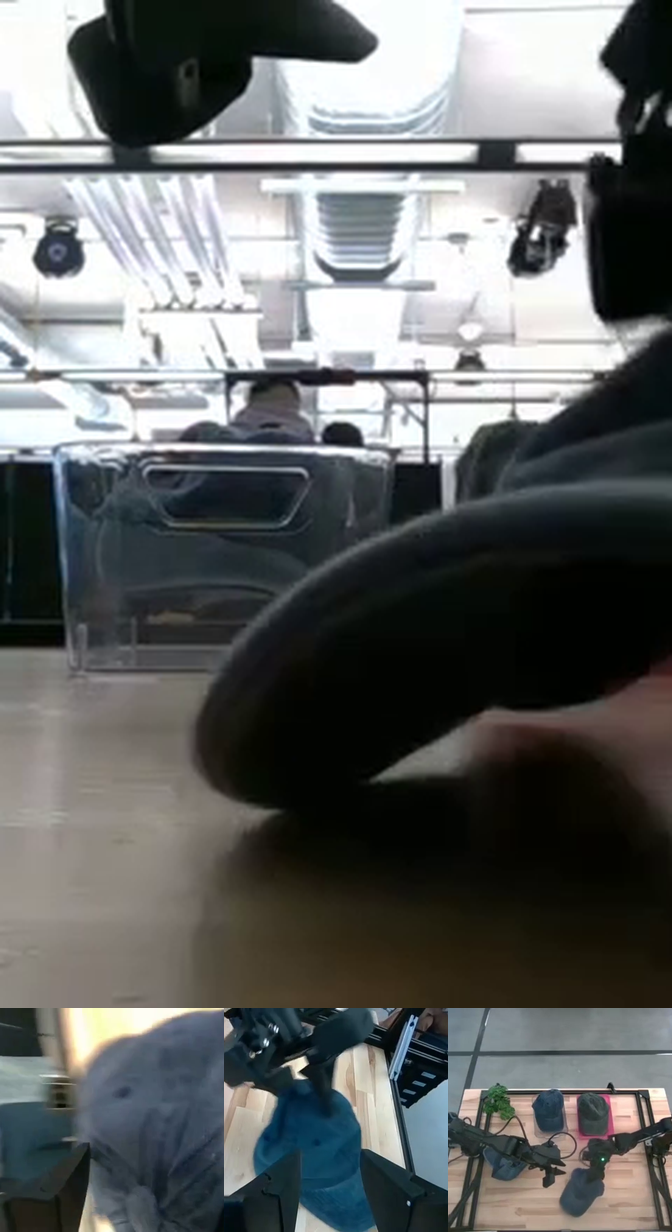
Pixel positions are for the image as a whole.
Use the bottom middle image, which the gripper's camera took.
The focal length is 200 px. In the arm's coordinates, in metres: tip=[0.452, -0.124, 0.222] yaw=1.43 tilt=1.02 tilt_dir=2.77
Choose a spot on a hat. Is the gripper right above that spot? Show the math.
Hat: pixel (313, 1151)
Going straight down, the gripper lands at: (269, 1221)
Offset right in the picture ~ 0.035 m
Offset up in the picture ~ 0.074 m
Picture right, in the arm's axes = (cos(yaw), sin(yaw)) = (cos(1.43), sin(1.43)) = (0.140, 0.990)
Picture up, in the arm's axes = (-sin(yaw), cos(yaw)) = (-0.990, 0.140)
Move = offset right * picture right + offset up * picture up = 0.035 * (0.140, 0.990) + 0.074 * (-0.990, 0.140) = (-0.068, 0.045) m
Target = tip + move = (0.452, -0.124) + (-0.068, 0.045) = (0.384, -0.079) m
Length of the move = sqrt((-0.068)**2 + 0.045**2) = 0.082 m
Lined up (within 0.02 m)? 0.082 >= 0.02, so no
